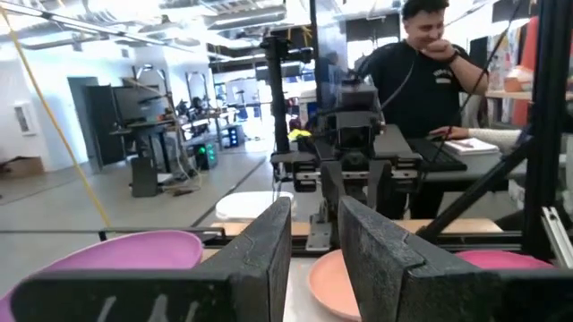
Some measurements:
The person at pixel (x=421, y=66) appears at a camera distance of 1.20 metres.
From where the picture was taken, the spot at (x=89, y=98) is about 4.49 metres away.
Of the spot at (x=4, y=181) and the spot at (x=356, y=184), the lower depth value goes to the spot at (x=356, y=184).
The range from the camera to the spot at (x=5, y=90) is 4.62 metres.
